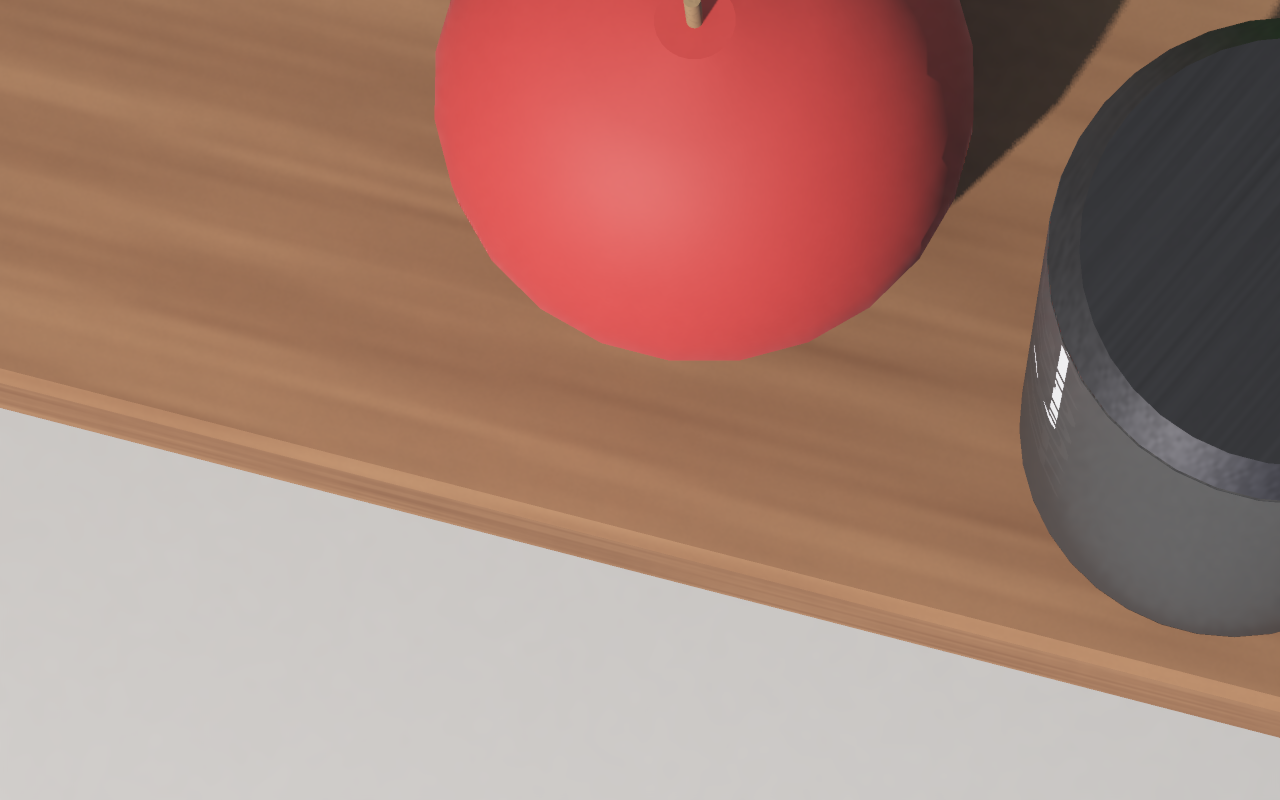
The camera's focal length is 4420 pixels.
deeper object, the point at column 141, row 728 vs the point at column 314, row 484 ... the point at column 141, row 728
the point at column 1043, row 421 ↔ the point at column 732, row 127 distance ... 6 centimeters
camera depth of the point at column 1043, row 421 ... 64 centimeters
